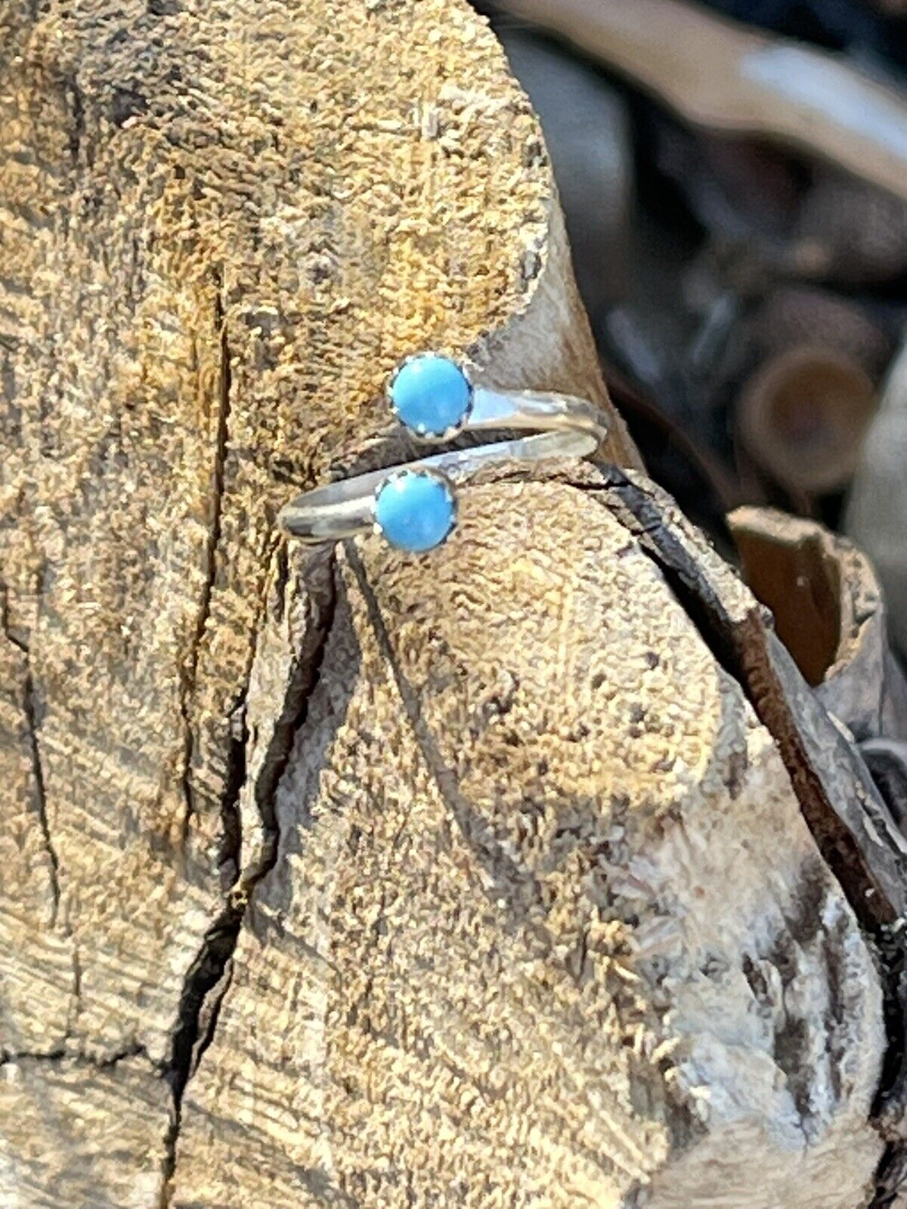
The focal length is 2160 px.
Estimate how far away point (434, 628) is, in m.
0.13
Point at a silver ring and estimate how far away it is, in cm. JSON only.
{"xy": [441, 474], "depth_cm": 13.4}
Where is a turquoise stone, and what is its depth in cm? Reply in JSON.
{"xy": [431, 394], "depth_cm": 13.1}
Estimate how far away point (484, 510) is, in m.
0.14
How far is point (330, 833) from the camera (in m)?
0.14
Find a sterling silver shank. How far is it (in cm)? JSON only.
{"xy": [457, 465], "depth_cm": 13.6}
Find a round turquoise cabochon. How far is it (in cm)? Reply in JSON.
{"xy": [415, 511], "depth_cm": 13.0}
